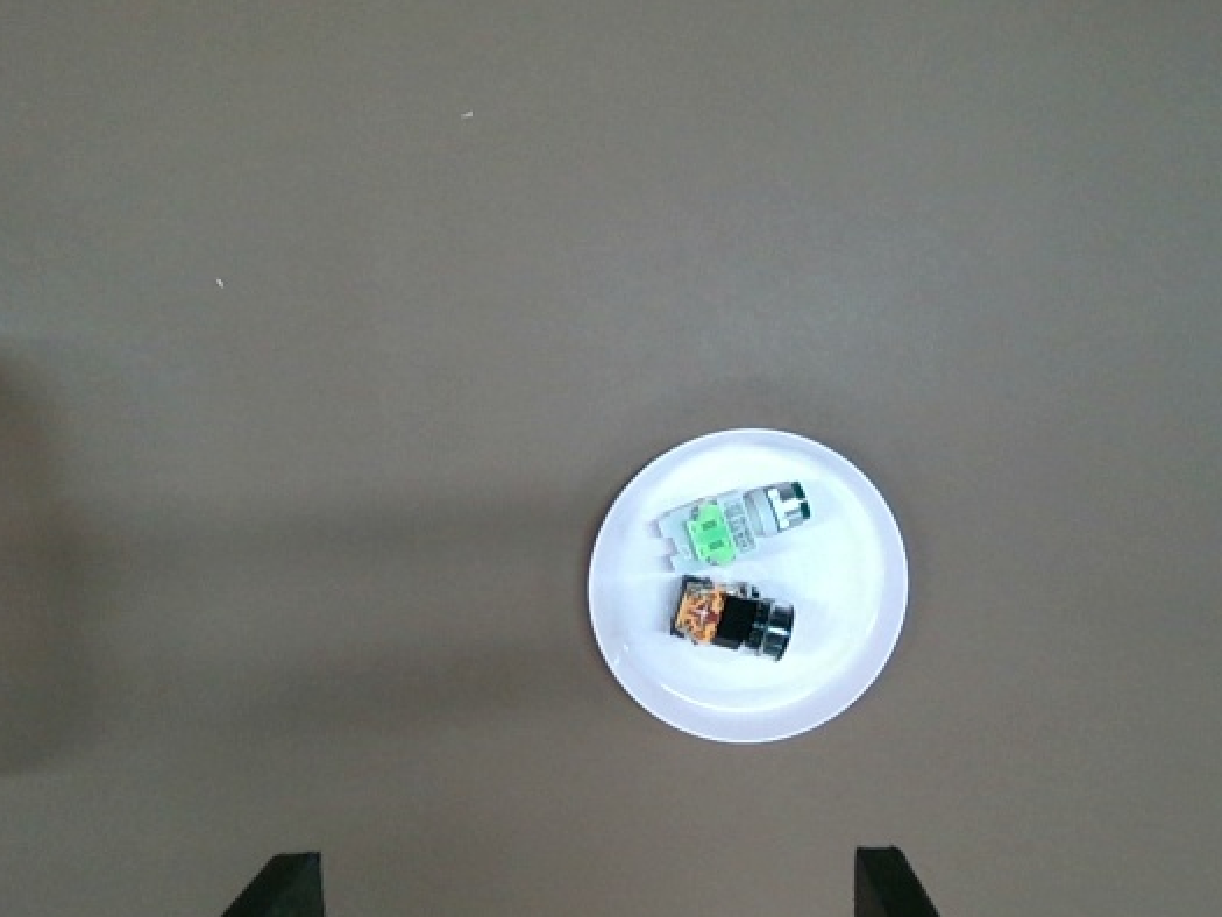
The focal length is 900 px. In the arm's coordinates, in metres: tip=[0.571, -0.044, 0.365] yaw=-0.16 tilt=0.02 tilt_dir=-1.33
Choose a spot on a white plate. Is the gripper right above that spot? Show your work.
White plate: at (836, 569)
Spot straight below the gripper: (619, 561)
Offset right in the image ≈ 0.127 m
Offset up in the image ≈ -0.007 m
Image right, in the arm's axes = (cos(yaw), sin(yaw)) = (cos(-0.16), sin(-0.16)) = (0.987, -0.159)
Image up, in the arm's axes = (-sin(yaw), cos(yaw)) = (0.159, 0.987)
Move = offset right × image right + offset up × image up = 0.127 × (0.987, -0.159) + (-0.007) × (0.159, 0.987) = (0.124, -0.027) m
New position = tip + move = (0.571, -0.044) + (0.124, -0.027) = (0.695, -0.071) m
Distance to move = √(0.124² + (-0.027)²) = 0.127 m
Lined up (within 0.02 m)? 0.127 ≥ 0.02, so no
